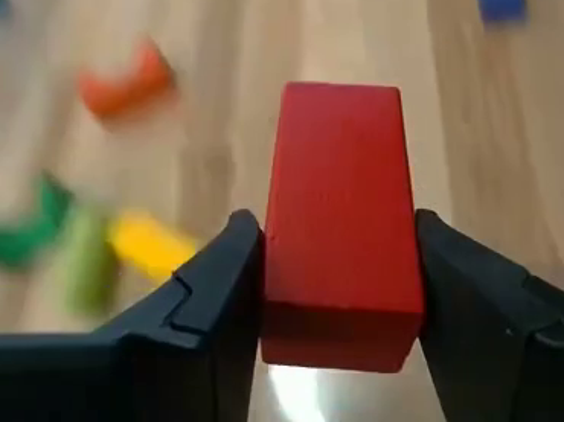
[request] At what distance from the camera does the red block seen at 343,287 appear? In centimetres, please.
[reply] 8.5
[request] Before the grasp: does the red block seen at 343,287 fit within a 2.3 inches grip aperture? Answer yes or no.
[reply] Yes
